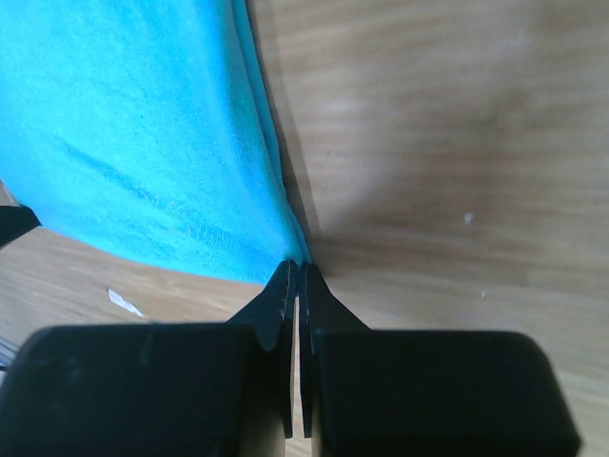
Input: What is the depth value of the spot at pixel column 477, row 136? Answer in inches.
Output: 3.9 inches.
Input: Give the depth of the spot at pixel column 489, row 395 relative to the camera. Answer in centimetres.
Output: 3.1 centimetres.
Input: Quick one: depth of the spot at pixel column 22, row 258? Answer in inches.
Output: 12.9 inches.
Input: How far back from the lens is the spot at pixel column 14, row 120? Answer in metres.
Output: 0.205 metres.
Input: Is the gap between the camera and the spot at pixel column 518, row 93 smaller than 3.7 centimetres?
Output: No.
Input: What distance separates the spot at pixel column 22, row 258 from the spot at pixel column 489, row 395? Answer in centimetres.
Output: 40.0 centimetres.
